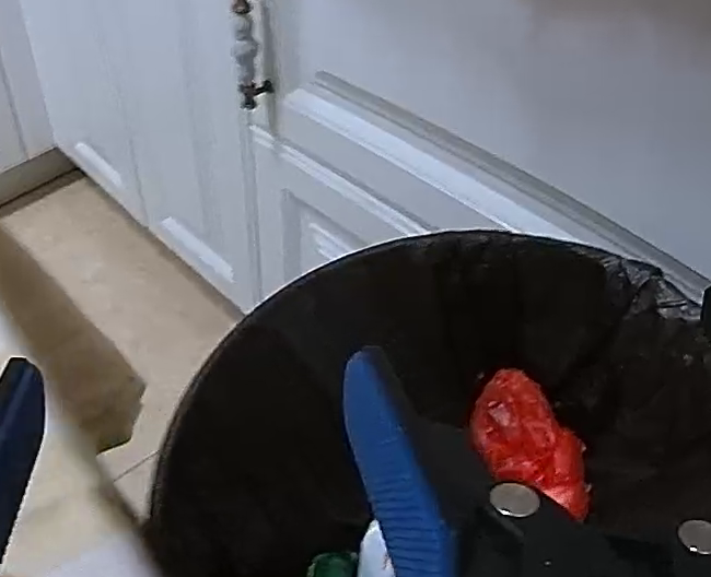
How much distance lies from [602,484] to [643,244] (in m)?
0.150

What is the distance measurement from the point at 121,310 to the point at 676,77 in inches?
33.92

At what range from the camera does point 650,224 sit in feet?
1.272

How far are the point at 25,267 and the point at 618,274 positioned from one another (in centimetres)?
31.9

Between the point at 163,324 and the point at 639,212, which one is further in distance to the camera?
the point at 163,324

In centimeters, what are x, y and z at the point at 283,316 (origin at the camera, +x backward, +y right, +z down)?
(-30.2, -3.2, 1.3)

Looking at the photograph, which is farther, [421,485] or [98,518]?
[98,518]

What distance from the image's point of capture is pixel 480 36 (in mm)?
401

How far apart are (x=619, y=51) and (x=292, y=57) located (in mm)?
292

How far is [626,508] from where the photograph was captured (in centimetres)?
32.1

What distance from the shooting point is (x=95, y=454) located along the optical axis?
0.167 meters

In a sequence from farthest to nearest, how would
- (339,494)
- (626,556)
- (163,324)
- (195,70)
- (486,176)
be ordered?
(163,324) > (195,70) > (486,176) > (339,494) > (626,556)

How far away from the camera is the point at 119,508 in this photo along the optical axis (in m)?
0.155

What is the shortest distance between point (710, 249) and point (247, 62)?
1.300ft

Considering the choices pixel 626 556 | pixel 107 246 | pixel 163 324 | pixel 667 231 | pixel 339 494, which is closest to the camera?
pixel 626 556

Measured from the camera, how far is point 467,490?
0.297 ft

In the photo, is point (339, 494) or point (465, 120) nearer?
point (339, 494)

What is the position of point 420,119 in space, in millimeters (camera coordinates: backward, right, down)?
(-482, 50, -122)

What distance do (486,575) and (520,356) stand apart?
297 mm

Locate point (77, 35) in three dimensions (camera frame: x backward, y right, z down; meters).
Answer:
(-0.808, -0.370, -0.344)

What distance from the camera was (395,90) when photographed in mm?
481

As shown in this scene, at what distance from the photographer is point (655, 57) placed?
12.85 inches

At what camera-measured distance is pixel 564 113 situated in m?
0.390
